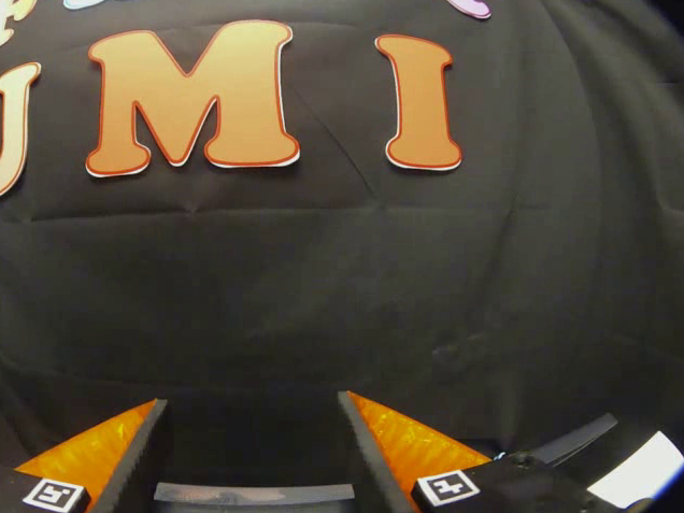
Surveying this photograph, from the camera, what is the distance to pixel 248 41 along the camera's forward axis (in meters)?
0.49

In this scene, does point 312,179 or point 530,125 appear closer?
point 312,179

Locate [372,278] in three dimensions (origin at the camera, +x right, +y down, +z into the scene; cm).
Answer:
(5.8, 4.5, 63.8)

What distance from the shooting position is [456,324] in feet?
2.35

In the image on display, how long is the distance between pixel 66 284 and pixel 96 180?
0.778 ft

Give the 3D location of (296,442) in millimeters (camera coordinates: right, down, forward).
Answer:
(-76, 487, 681)

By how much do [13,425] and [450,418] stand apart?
1.20 metres

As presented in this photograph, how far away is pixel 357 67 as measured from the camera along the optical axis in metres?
0.55

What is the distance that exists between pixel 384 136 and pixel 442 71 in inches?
9.20

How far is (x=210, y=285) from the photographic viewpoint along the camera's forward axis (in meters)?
0.56

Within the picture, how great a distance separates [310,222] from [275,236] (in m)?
0.07

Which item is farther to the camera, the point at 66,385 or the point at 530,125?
the point at 530,125

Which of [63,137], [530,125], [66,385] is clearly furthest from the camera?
[530,125]

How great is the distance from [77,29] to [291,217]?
0.64 m

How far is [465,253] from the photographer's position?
0.68 meters

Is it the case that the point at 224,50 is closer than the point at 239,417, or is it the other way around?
the point at 224,50

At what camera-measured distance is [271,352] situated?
0.62 metres

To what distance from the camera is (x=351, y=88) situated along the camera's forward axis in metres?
0.56

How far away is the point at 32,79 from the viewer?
1.210 feet

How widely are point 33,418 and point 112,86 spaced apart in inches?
36.53

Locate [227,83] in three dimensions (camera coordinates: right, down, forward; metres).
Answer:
(-0.175, -0.341, 0.496)

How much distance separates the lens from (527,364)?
0.83 meters

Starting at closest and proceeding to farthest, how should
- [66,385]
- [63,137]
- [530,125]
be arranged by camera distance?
[63,137] < [66,385] < [530,125]
